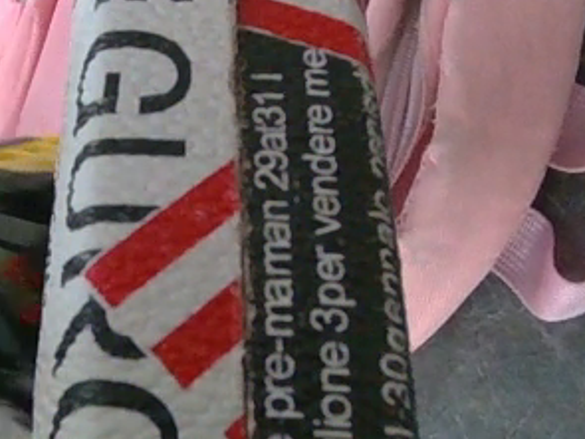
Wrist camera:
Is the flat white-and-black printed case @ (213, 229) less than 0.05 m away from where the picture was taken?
nope

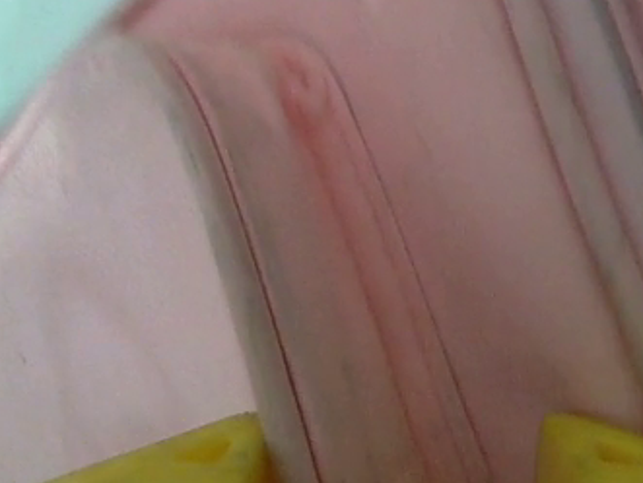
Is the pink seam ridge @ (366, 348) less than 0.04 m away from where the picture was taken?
nope

